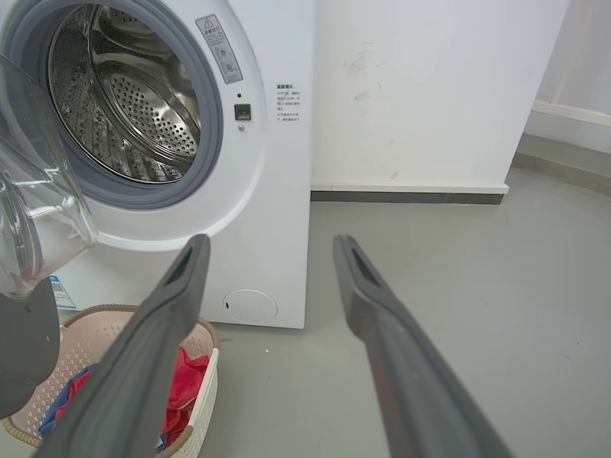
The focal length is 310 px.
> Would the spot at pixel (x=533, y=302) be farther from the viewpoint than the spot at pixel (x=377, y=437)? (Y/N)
Y
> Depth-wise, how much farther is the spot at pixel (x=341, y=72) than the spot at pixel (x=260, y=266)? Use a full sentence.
Seen from the camera, the spot at pixel (x=341, y=72) lies further off than the spot at pixel (x=260, y=266) by about 14.1 inches.
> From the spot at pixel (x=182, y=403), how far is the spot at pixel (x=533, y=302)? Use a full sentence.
The spot at pixel (x=182, y=403) and the spot at pixel (x=533, y=302) are 32.1 inches apart.
